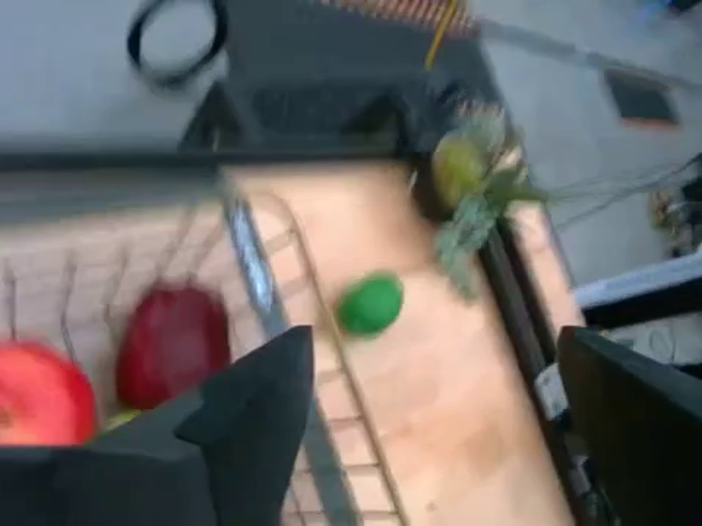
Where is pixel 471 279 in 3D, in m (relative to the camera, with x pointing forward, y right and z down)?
(0.532, 0.138, 0.019)

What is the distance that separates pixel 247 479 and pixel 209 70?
1.52 metres

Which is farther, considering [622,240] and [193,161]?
[622,240]

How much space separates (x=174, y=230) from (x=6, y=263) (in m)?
0.10

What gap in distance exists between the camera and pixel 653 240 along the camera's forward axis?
2886 mm

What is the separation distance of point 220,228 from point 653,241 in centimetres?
322.7

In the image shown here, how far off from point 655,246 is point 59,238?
10.996 feet

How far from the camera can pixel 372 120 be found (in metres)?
0.54

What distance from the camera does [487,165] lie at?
0.48m

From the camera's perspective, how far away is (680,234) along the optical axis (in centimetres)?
299.7

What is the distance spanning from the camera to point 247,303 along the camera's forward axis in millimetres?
379

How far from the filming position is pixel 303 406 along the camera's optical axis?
9.8 cm

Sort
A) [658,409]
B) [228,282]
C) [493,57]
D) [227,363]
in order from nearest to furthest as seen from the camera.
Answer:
[658,409] < [227,363] < [228,282] < [493,57]

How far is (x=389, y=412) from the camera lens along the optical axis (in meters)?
0.42

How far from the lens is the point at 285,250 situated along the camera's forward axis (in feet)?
1.36

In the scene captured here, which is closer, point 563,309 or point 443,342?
point 443,342

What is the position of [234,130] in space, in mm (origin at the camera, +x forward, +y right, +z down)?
(769, -182, -209)

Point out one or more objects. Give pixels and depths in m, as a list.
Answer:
- lime (369, 304): 0.393 m
